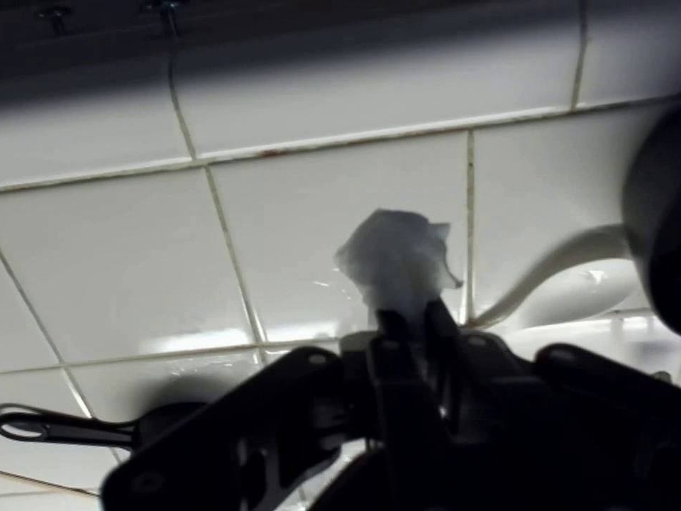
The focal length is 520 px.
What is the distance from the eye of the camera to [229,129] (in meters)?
0.21

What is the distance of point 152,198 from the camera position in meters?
0.23

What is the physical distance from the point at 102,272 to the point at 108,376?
7.3 cm

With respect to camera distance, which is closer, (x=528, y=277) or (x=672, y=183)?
(x=672, y=183)

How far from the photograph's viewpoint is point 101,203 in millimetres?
229

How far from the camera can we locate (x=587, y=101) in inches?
8.25

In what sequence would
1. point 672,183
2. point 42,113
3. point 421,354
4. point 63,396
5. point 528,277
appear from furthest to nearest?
point 63,396
point 528,277
point 42,113
point 672,183
point 421,354

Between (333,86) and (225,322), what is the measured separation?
133 millimetres

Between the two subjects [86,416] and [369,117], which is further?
[86,416]

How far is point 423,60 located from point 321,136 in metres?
0.05

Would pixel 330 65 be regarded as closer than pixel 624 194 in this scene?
Yes

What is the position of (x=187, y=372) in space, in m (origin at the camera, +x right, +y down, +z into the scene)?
(-0.086, 0.066, 0.287)

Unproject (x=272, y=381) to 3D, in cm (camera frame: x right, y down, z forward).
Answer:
(-1.5, 2.7, 11.1)

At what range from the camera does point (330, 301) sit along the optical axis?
10.29 inches

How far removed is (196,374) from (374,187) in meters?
0.15

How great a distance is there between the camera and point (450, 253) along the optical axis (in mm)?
246

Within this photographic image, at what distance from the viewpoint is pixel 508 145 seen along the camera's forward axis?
21.8cm

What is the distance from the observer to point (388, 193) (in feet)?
0.75

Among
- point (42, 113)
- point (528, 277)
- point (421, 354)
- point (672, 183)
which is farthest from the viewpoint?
point (528, 277)

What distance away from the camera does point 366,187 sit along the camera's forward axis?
0.747 ft

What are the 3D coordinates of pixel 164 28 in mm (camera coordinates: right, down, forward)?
(-109, -140, 317)

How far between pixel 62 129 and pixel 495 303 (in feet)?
0.70
